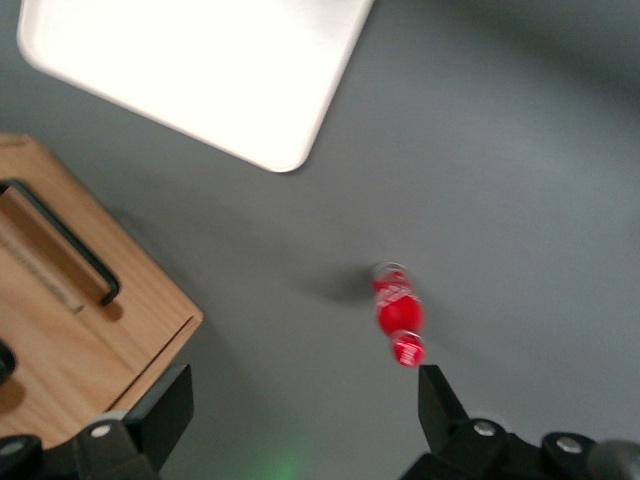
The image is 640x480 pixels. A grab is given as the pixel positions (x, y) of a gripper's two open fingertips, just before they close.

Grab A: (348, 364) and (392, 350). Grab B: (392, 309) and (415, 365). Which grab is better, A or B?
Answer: B

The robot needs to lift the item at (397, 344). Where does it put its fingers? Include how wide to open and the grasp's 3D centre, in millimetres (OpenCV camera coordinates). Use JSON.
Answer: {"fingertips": [[380, 343], [425, 326]], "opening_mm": 49, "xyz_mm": [79, 96, 391]}

